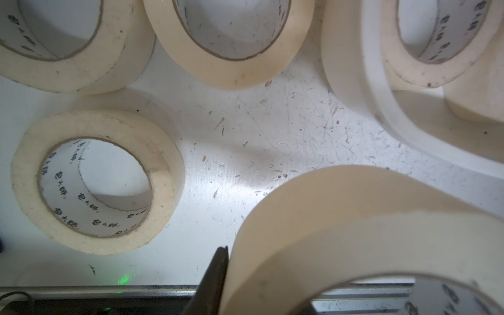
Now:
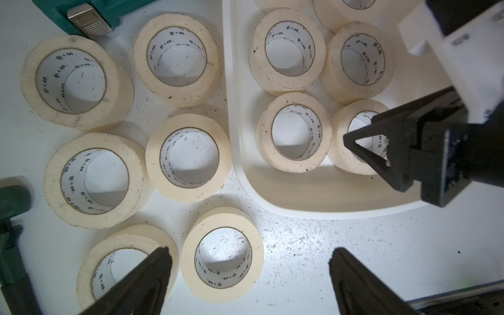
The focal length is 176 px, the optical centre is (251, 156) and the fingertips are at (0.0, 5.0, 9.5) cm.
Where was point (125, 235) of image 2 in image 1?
[96, 117]
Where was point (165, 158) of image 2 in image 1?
out of view
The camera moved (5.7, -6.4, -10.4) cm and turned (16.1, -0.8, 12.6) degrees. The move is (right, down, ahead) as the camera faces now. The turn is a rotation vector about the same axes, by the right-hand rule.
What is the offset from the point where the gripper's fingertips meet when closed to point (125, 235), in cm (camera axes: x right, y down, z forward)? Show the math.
Match in image 1: (96, 117)
Lens distortion: small, but non-square pixels can throw off triangulation
Depth ≈ 23.0 cm
Right of the camera ≈ -16.5 cm
Down from the camera ≈ 9.7 cm
Offset = (right, down, depth) - fingertips = (-16.5, 9.7, 23.0) - (0.0, 5.0, 9.5) = (-16.5, 4.7, 13.5) cm
Between the fingers? no
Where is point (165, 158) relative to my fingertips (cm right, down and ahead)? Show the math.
Match in image 1: out of view, so can't triangulate
Depth ≈ 25.6 cm
Right of the camera = (x - centre x) * depth / focal length = (165 - 251) * 25.6 / 176 = -12.5 cm
Down from the camera = (y - centre y) * depth / focal length = (158 - 156) * 25.6 / 176 = 0.3 cm
Offset = (right, down, depth) - fingertips = (-12.5, 0.3, 25.6) - (0.0, 5.0, 9.5) = (-12.5, -4.7, 16.1) cm
Between the fingers? no
